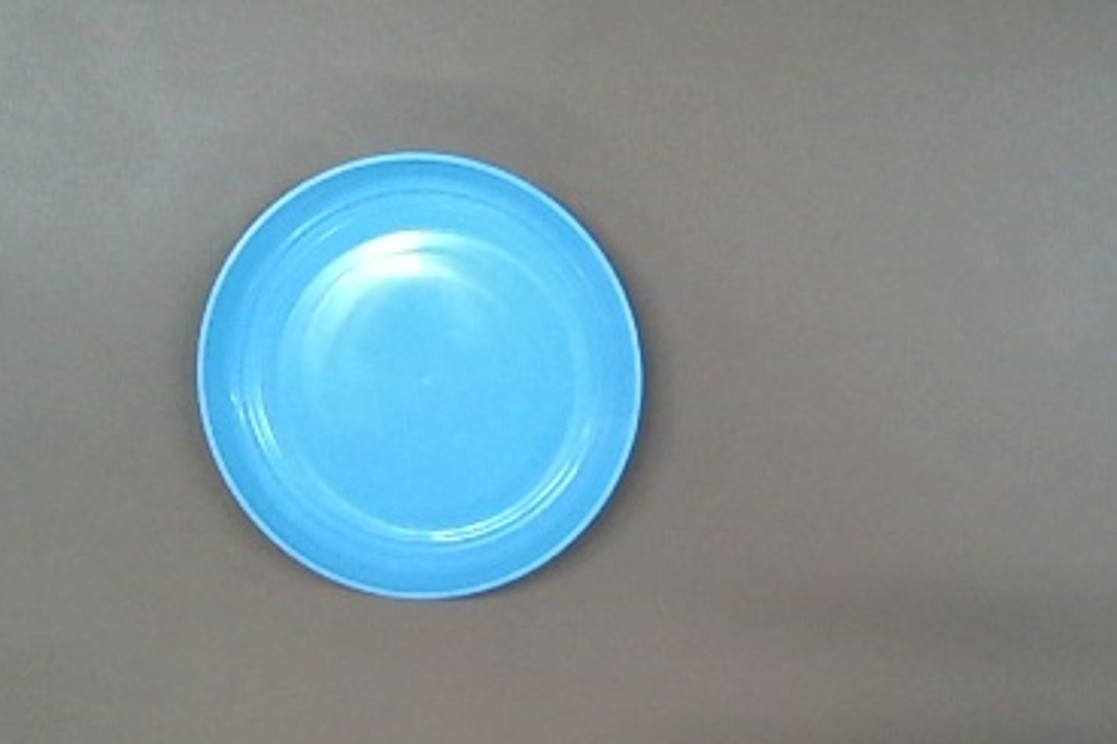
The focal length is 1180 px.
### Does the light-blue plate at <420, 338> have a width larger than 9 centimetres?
yep

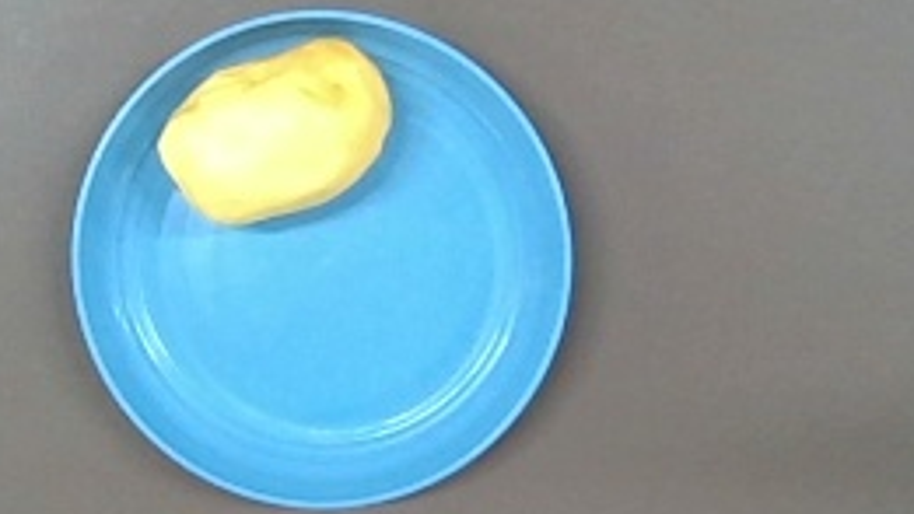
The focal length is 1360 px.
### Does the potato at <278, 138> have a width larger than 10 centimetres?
nope

